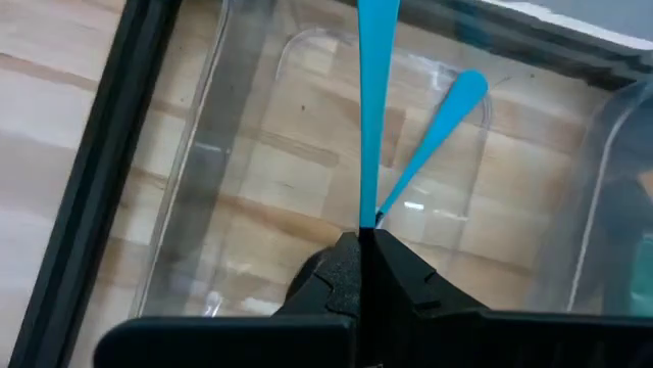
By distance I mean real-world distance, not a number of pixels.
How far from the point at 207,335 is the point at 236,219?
177mm

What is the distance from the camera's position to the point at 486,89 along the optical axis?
21.9 centimetres

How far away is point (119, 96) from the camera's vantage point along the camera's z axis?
0.612ft

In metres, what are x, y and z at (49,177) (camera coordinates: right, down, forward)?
(-0.171, -0.006, 0.199)

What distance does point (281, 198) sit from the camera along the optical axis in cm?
20.9

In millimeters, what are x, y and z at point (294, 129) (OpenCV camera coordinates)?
(-22, -37, 210)

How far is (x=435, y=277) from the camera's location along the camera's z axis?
0.073 meters

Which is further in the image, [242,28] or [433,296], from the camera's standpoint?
[242,28]

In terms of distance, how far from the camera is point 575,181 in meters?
0.223

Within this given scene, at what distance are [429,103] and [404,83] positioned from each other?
0.069 feet

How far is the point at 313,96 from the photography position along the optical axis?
212 millimetres

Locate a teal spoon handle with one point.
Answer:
(368,112)

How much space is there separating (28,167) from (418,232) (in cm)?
24.5

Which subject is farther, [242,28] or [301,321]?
[242,28]

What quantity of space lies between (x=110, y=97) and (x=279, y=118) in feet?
0.313

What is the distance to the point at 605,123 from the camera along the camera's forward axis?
8.87 inches

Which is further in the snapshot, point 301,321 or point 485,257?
point 485,257

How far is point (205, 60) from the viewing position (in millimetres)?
207
